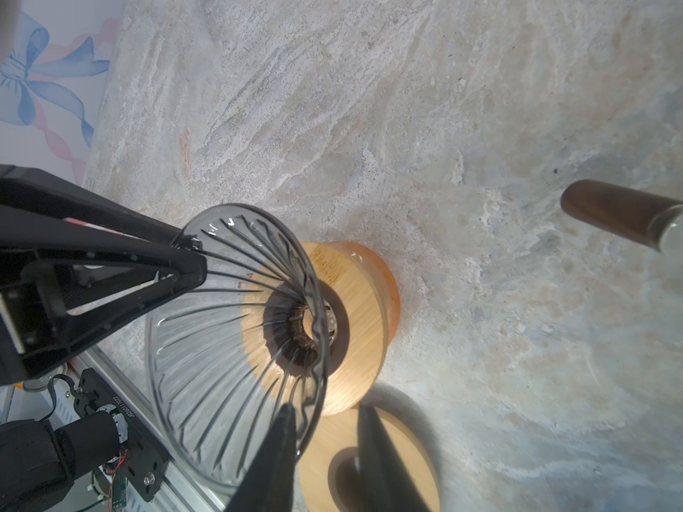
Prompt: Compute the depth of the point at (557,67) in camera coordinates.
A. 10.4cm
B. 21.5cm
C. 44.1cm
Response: B.

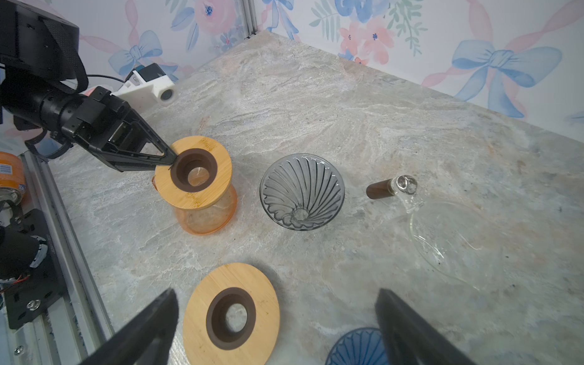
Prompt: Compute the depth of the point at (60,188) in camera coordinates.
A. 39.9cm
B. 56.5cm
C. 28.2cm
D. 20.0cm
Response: A.

